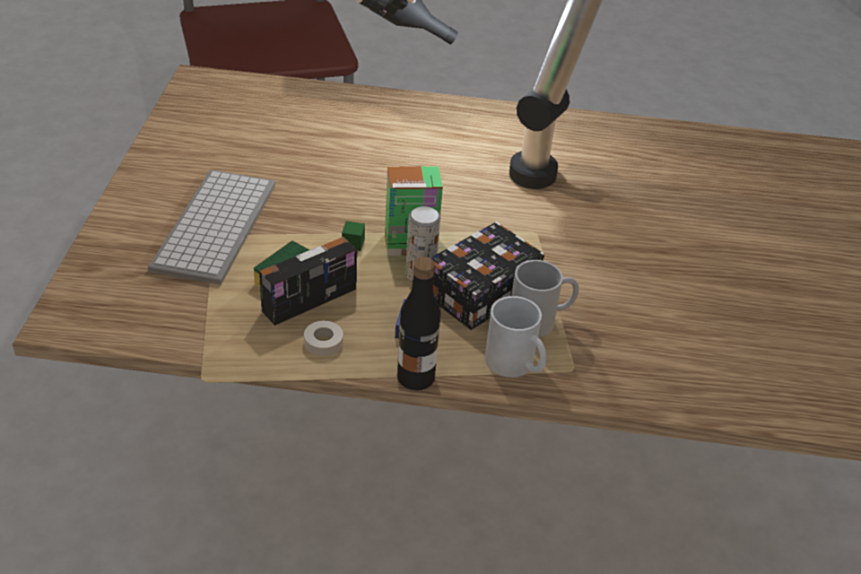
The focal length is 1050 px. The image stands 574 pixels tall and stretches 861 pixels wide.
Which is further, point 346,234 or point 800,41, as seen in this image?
point 800,41

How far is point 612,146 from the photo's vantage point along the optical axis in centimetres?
217.7

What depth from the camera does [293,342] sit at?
5.522 ft

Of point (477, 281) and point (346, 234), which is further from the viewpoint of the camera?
point (346, 234)

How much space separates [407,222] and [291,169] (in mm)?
348

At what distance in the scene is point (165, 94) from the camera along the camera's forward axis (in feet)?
7.296

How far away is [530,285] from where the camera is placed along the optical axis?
1.749 meters

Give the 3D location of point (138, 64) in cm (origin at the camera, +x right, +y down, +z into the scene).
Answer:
(-101.7, -77.6, 364.5)

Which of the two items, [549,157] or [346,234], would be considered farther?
[549,157]

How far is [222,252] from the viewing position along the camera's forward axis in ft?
5.955

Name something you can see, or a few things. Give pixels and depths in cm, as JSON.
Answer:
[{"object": "mug", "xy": [543, 299], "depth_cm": 167.0}, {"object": "can", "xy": [421, 236], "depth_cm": 173.4}]

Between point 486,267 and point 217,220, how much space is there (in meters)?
0.507

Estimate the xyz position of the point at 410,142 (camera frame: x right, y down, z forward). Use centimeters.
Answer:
(-4.1, -29.7, 214.4)

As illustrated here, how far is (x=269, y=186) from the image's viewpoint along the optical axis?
1974 millimetres

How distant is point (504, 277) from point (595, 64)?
7.632 feet

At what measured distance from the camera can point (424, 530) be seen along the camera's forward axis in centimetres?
224.8

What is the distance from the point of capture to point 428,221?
172.5cm

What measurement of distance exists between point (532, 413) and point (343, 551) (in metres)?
0.762
